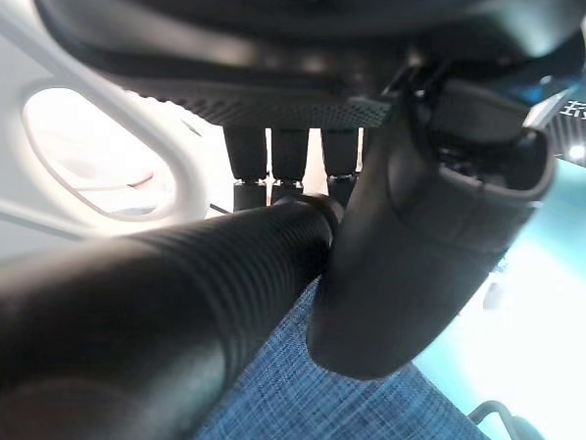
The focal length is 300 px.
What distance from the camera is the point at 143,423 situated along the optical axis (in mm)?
39

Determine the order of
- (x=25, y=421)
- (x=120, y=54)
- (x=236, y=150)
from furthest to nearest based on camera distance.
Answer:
(x=236, y=150), (x=120, y=54), (x=25, y=421)

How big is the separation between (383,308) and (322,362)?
0.111 ft

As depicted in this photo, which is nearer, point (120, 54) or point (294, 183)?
point (120, 54)

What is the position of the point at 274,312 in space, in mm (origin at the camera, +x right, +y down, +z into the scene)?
(-4, 20, 63)

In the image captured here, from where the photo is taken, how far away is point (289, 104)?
0.07 metres

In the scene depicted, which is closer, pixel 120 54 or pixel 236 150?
pixel 120 54

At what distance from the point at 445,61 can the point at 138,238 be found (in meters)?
0.06

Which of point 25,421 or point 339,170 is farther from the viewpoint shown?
point 339,170

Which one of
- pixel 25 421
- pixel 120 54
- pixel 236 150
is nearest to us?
pixel 25 421

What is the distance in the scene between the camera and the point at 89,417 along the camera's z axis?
0.118ft

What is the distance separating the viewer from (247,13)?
46mm

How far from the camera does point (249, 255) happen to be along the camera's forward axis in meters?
0.06

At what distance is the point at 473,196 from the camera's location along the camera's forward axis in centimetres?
4.7

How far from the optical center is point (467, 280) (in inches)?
2.30

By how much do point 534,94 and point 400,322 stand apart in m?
0.05

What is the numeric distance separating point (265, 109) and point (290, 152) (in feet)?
0.19

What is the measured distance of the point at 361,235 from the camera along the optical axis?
0.06 metres

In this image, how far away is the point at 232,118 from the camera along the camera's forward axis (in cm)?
7.9

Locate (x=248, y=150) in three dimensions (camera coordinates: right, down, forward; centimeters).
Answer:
(-1.8, -2.9, 12.4)

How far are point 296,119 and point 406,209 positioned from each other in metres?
0.04

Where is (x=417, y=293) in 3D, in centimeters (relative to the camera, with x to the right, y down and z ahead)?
(2.7, 1.6, 6.1)
